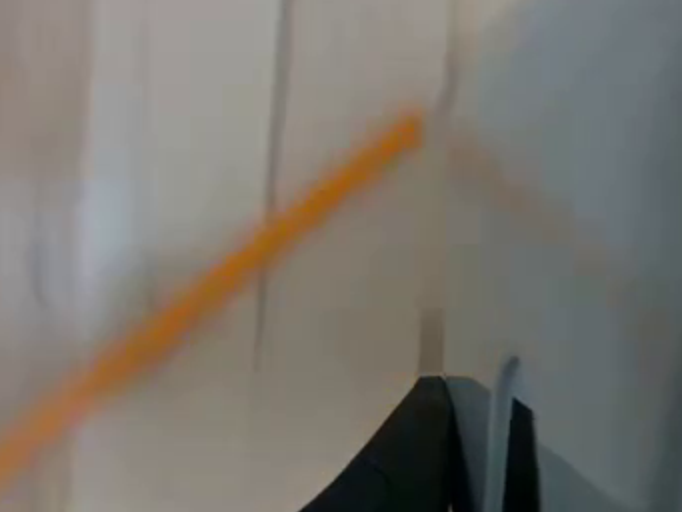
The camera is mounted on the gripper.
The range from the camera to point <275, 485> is 16.8 cm.
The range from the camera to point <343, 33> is 16.4 cm.
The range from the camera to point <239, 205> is 16.3 cm.
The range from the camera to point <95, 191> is 15.9 cm.
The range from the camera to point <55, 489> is 16.1 cm.
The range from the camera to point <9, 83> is 15.6 cm.
